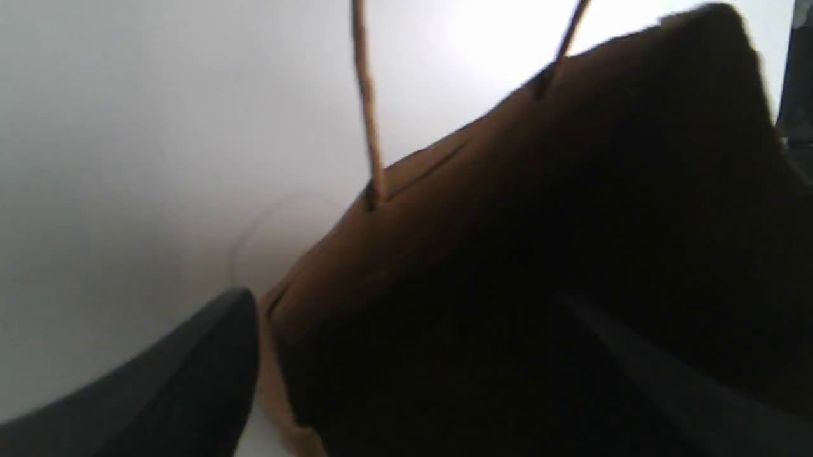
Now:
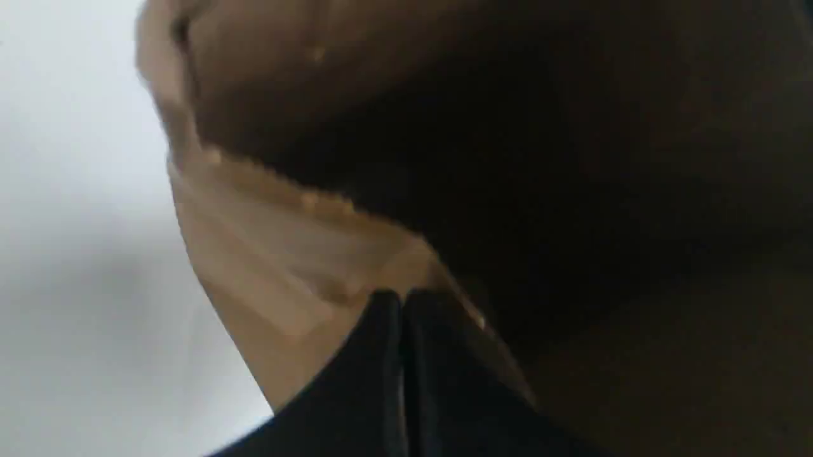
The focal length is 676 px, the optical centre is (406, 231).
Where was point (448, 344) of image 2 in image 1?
on the gripper
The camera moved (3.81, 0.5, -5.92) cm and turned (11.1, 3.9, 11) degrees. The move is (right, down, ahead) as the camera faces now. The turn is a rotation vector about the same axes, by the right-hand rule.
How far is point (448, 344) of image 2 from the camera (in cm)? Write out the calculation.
Same point in image 1: it moves with the camera, so can't triangulate
Depth ≈ 5.6 cm
